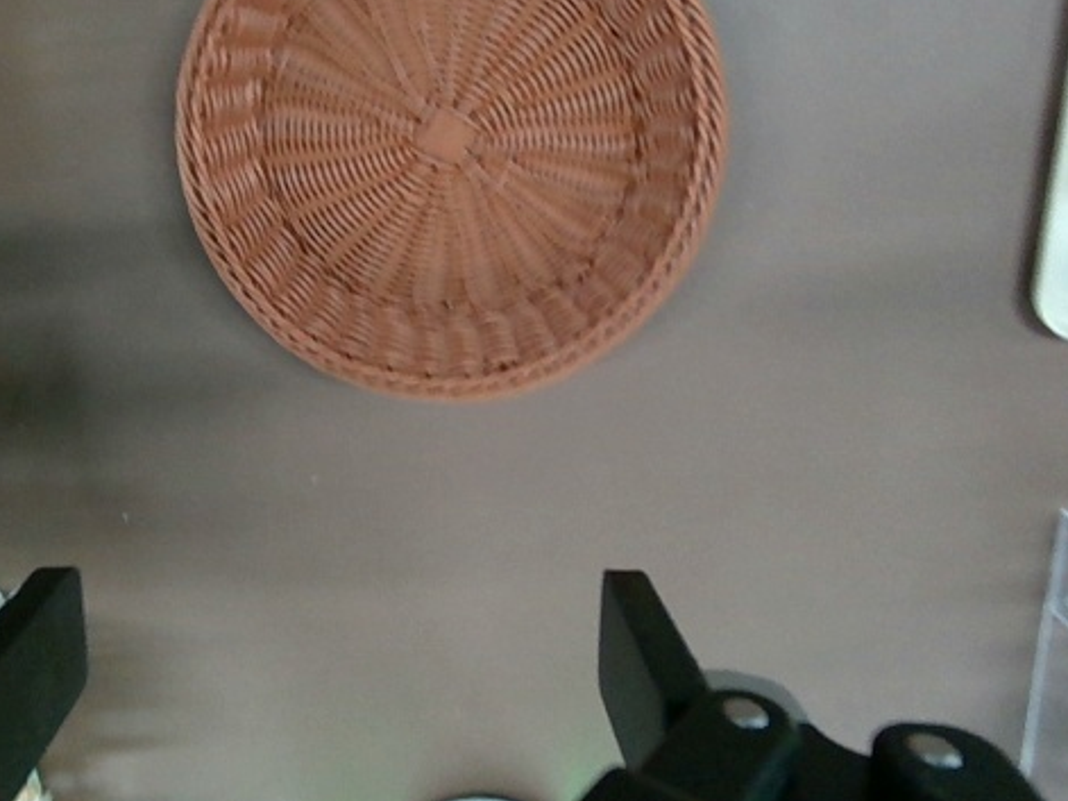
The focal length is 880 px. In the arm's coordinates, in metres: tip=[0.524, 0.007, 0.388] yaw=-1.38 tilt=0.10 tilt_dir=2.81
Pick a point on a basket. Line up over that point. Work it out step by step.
Basket: pixel (450, 96)
Spot straight below the gripper: (421, 231)
Offset right in the image ≈ 0.017 m
Offset up in the image ≈ 0.079 m
Image right, in the arm's axes = (cos(yaw), sin(yaw)) = (cos(-1.38), sin(-1.38)) = (0.190, -0.982)
Image up, in the arm's axes = (-sin(yaw), cos(yaw)) = (0.982, 0.190)
Move = offset right × image right + offset up × image up = 0.017 × (0.190, -0.982) + 0.079 × (0.982, 0.190) = (0.081, -0.002) m
New position = tip + move = (0.524, 0.007) + (0.081, -0.002) = (0.605, 0.005) m
Length of the move = √(0.081² + (-0.002)²) = 0.081 m
Lined up before the move (within 0.02 m)? 0.081 ≥ 0.02, so no
